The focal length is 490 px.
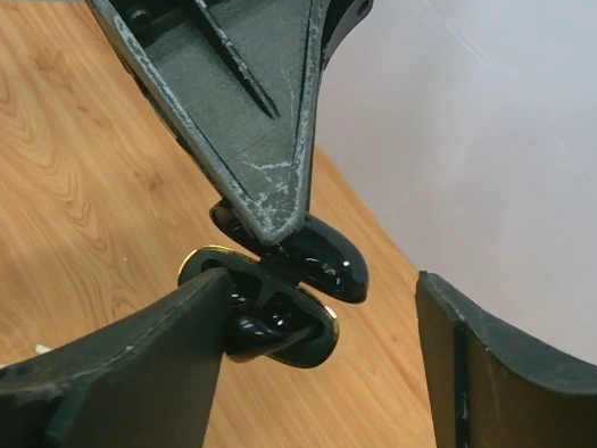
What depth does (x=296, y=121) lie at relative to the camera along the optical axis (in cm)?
13.9

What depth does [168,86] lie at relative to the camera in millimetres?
132

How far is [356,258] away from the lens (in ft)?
0.46

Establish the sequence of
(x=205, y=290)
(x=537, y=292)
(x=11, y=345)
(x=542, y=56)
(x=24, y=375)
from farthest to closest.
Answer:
(x=537, y=292) > (x=542, y=56) > (x=11, y=345) > (x=205, y=290) > (x=24, y=375)

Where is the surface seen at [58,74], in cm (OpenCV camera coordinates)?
(-25.8, -16.2, 54.9)

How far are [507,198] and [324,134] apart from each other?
0.26 m

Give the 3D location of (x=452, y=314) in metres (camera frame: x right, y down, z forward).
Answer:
(0.035, 0.020, 0.107)

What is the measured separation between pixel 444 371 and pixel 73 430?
83mm

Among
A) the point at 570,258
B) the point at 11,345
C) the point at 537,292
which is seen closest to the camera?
the point at 11,345

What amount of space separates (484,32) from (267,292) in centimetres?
42.6

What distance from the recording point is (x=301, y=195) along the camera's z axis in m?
0.13

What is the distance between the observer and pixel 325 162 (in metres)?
0.65

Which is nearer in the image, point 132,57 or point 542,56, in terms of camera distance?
point 132,57

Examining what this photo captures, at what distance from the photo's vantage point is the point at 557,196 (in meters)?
0.45

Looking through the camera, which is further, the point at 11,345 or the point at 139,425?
the point at 11,345

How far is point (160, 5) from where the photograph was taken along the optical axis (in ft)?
0.46

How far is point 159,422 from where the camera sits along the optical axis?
100 millimetres

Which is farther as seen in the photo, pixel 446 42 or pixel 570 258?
pixel 446 42

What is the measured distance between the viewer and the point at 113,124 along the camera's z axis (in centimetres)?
54.0

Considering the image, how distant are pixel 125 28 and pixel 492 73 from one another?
1.386 ft

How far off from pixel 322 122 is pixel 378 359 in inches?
12.58

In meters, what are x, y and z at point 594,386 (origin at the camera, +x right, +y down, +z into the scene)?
(0.037, 0.020, 0.057)

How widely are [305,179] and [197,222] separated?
0.39 m
